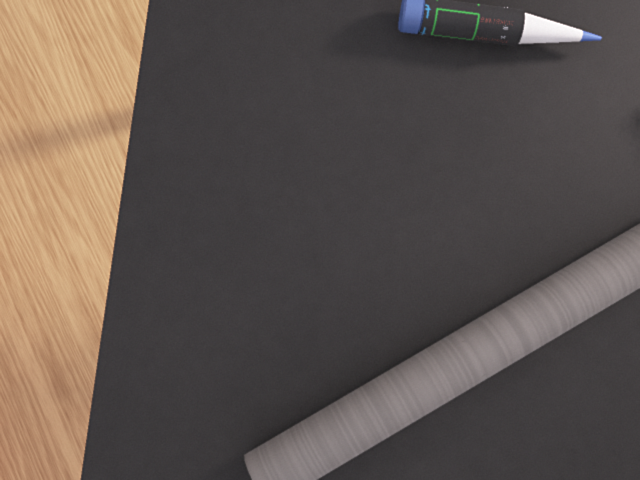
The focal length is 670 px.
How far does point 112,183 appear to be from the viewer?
0.576 metres

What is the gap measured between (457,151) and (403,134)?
0.027 m

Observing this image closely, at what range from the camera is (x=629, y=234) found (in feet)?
0.988

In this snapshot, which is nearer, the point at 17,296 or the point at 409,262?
the point at 409,262

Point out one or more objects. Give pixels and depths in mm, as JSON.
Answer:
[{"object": "marker", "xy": [483, 23], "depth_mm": 309}]

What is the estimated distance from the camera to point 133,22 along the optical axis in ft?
1.930

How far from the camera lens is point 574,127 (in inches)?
12.72

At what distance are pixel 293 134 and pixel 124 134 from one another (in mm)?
308

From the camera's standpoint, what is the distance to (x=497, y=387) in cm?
31.1

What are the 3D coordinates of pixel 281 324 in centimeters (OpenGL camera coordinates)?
(-1.8, -3.9, -31.0)

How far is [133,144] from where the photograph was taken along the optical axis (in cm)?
31.5

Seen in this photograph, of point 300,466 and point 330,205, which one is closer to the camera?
point 300,466

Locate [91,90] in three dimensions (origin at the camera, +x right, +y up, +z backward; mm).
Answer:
(-199, 130, -582)

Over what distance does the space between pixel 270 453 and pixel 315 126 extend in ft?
0.493

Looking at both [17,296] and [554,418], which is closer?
[554,418]

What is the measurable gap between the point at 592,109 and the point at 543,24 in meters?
0.048

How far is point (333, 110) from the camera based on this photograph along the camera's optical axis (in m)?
0.320

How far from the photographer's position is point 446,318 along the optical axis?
1.027ft
